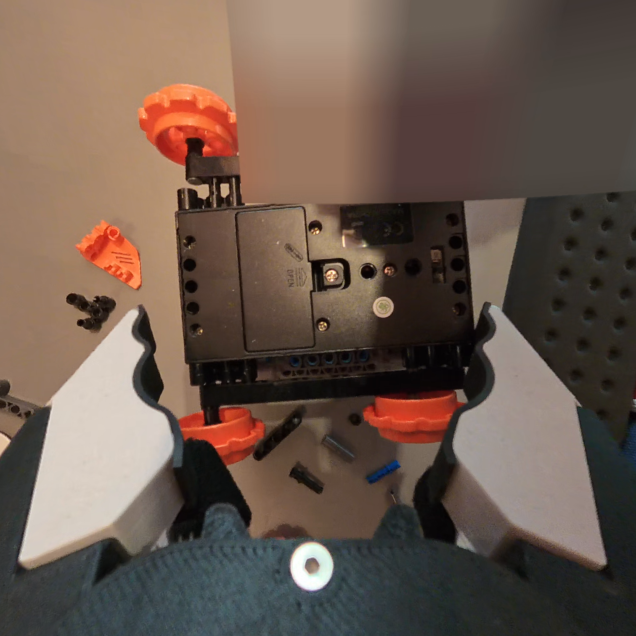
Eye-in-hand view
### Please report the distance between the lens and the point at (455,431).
About 2.9 in from the camera.

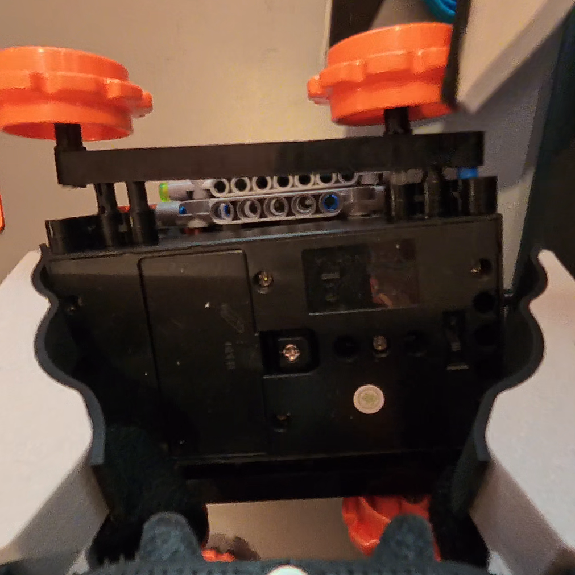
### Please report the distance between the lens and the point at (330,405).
About 4.3 in from the camera.

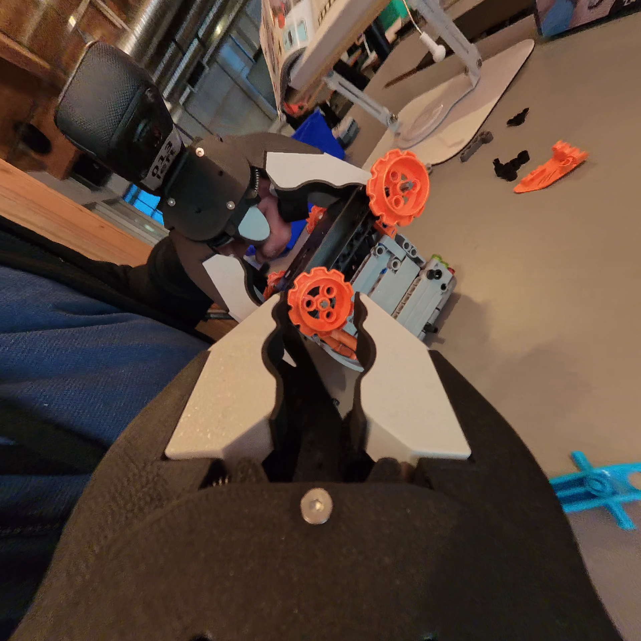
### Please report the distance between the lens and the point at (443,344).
About 8.2 in from the camera.

